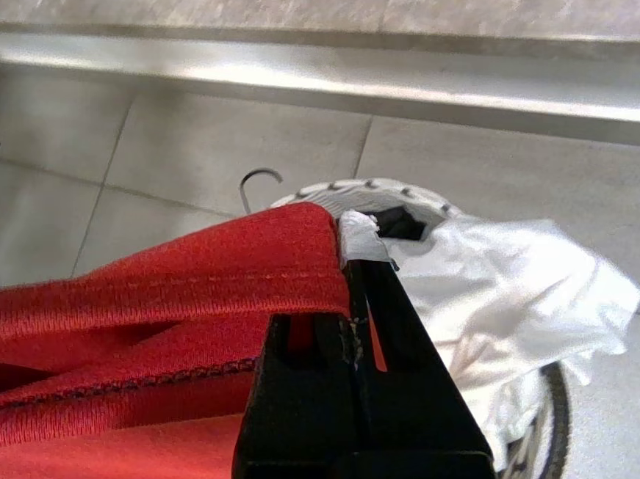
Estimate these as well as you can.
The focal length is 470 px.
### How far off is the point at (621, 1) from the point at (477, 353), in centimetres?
Straight line: 39.3 cm.

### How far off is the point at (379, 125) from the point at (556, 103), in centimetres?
Straight line: 27.4 cm.

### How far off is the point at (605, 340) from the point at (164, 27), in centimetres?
Straight line: 71.7 cm.

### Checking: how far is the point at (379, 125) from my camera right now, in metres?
It's roughly 0.830 m from the lens.

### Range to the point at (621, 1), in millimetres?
Looks like 489 mm.

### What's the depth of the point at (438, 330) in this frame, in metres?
The point at (438, 330) sits about 0.390 m away.

